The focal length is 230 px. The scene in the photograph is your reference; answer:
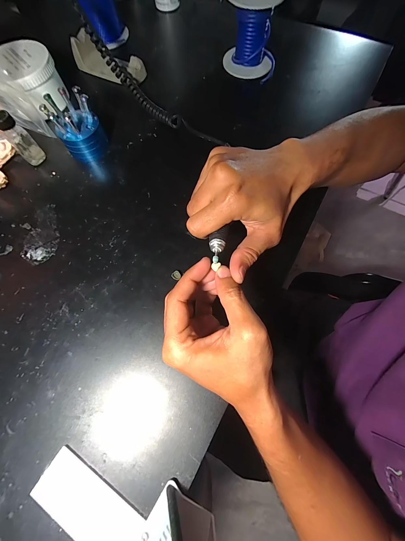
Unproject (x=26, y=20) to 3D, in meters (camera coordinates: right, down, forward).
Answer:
(-0.372, -0.526, 0.482)

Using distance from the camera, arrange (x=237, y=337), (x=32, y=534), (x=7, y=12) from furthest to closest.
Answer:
(x=7, y=12), (x=32, y=534), (x=237, y=337)

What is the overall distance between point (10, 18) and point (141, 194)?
0.545 meters

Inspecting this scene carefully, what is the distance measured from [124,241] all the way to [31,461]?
0.788 feet

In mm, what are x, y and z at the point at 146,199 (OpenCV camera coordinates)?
(-77, -97, 313)

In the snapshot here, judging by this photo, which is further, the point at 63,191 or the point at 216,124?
the point at 216,124

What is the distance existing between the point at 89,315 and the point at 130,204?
6.02 inches

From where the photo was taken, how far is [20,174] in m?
0.339

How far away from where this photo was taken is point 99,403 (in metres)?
0.232

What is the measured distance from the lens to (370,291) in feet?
2.102

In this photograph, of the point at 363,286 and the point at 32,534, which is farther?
the point at 363,286

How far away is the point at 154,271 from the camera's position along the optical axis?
0.910 feet

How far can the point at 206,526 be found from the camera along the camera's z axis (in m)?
0.186

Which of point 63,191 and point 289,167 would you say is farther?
point 63,191

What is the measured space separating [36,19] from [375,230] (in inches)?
58.50

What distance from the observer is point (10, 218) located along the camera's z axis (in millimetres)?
309

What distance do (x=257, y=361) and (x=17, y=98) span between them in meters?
0.439

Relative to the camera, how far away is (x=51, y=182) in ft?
1.079

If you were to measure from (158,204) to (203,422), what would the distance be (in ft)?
0.854

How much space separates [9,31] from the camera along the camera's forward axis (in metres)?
0.484

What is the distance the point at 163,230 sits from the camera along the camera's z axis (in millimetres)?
297

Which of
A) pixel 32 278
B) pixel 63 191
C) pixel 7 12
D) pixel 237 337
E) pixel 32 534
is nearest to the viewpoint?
pixel 237 337

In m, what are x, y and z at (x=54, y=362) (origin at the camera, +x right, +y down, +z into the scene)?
(-0.160, 0.099, 0.247)
